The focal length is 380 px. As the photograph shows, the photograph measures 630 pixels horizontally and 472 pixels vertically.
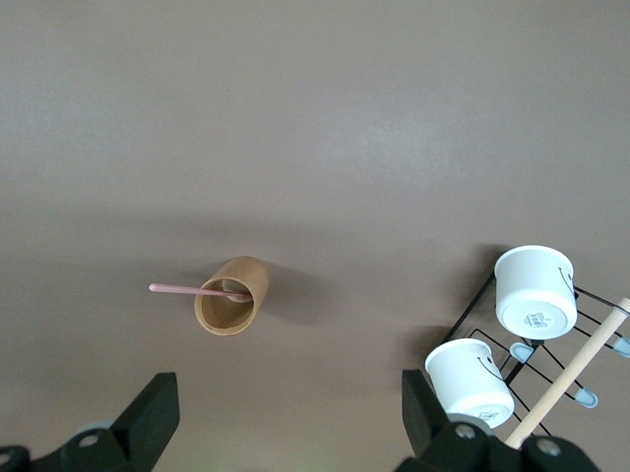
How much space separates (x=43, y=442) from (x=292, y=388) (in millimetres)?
458

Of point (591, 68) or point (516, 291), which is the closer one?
point (516, 291)

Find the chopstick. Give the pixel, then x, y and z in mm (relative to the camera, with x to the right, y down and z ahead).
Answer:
(197, 290), at (-151, 67, 478)

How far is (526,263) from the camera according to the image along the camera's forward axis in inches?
19.21

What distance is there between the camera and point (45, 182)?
0.591 metres

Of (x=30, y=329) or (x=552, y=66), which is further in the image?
(x=30, y=329)

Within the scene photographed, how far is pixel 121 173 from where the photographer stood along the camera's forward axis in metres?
0.585

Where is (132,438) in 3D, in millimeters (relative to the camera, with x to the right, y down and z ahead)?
(-55, 60, 113)

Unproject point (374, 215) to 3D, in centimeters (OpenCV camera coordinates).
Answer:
(8.7, -3.3, 58.3)

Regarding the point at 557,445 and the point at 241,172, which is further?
the point at 241,172

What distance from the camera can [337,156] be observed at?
570 mm

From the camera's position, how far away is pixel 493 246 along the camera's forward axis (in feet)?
1.917

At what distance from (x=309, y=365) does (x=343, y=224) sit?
24.0 centimetres

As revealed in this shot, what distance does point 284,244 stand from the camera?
595 millimetres

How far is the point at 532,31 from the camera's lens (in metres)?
0.530

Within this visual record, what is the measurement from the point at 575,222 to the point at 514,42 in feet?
0.921

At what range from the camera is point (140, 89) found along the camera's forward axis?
22.16 inches

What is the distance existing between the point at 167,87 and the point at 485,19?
0.467 m
